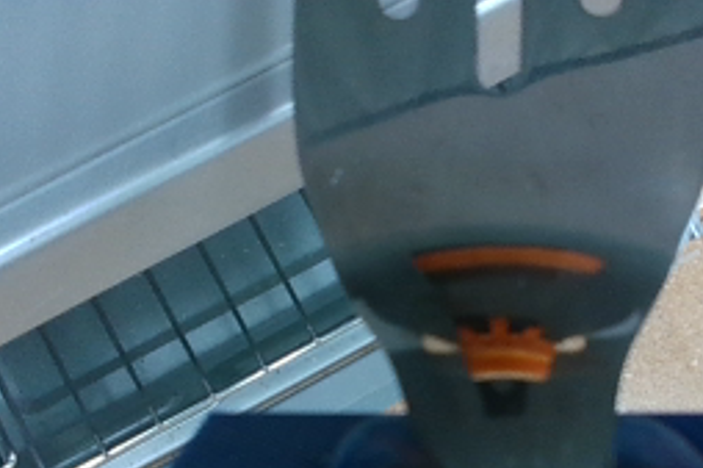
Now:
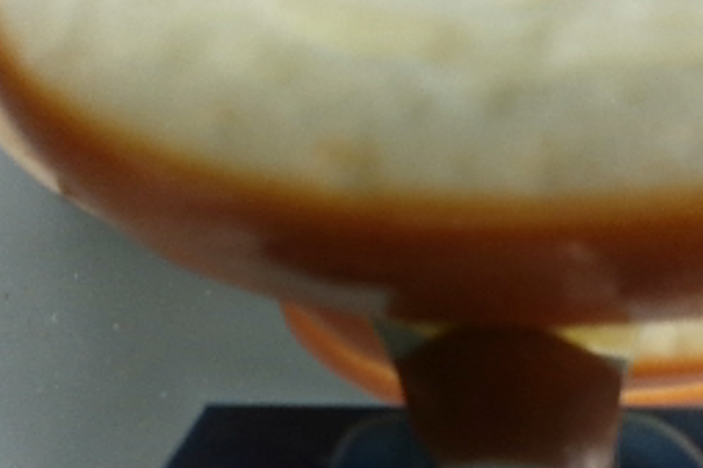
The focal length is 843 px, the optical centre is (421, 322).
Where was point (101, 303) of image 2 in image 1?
out of view
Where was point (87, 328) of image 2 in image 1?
out of view
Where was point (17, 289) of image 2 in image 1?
out of view
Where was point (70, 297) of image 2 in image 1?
out of view
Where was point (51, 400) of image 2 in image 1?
out of view
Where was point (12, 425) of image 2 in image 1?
out of view
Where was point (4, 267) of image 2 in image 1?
out of view
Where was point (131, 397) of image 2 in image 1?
out of view
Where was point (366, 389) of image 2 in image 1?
out of view
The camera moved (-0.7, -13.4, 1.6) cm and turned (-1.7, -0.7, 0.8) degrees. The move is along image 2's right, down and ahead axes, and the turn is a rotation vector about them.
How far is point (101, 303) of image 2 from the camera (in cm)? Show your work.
Same point in image 1: out of view, so can't triangulate
Depth by eye ≈ 14.2 cm
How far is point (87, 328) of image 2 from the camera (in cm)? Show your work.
Same point in image 1: out of view, so can't triangulate
Depth by eye ≈ 14.2 cm
